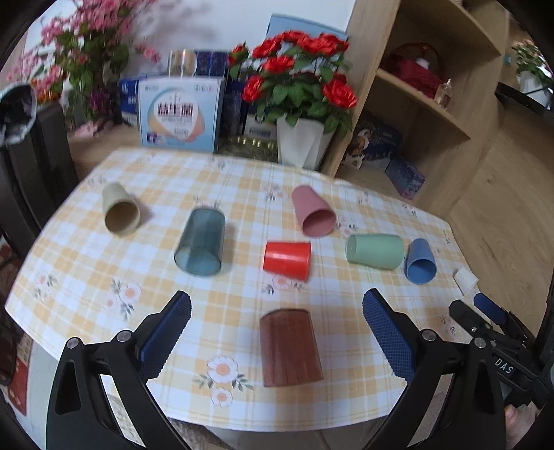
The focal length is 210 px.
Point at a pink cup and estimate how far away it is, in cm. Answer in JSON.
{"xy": [322, 219], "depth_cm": 42.8}
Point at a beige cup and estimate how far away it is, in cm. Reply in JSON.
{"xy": [122, 213], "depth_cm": 32.4}
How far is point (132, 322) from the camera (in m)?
0.223
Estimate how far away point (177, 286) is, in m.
0.282
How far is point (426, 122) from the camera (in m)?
0.631
